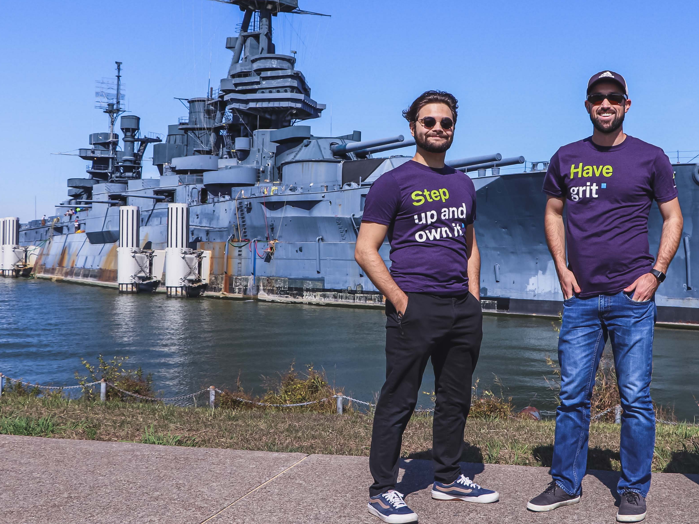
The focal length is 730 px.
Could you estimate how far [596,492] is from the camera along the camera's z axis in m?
3.24

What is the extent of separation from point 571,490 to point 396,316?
1059 mm

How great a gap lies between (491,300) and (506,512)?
24542 millimetres

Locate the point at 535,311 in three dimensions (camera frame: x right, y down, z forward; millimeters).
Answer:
(6695, 1768, 25911)

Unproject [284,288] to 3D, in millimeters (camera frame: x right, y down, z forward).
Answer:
(-2965, 1212, 33740)

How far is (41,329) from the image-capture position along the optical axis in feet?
82.3

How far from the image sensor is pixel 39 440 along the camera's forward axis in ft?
13.6

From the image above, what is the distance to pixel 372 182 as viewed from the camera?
31073 mm

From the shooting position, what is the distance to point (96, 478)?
3.34m

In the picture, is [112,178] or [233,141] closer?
[233,141]

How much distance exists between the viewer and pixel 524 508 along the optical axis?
2.96 meters

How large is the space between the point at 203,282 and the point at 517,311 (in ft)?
59.4

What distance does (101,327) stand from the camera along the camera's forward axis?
25629 mm

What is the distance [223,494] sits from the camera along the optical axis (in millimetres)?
3097

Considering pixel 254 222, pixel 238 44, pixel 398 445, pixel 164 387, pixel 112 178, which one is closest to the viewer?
pixel 398 445

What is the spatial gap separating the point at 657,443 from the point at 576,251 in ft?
6.52

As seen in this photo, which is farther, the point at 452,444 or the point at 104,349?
the point at 104,349

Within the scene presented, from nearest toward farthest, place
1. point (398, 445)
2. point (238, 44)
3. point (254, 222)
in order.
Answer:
1. point (398, 445)
2. point (254, 222)
3. point (238, 44)

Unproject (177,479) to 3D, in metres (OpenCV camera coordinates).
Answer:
(-0.77, 0.97, 3.33)

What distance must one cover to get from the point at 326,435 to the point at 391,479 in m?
1.90

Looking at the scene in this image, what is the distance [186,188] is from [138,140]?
19465 mm

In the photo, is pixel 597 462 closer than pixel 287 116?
Yes

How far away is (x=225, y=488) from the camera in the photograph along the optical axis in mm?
3176
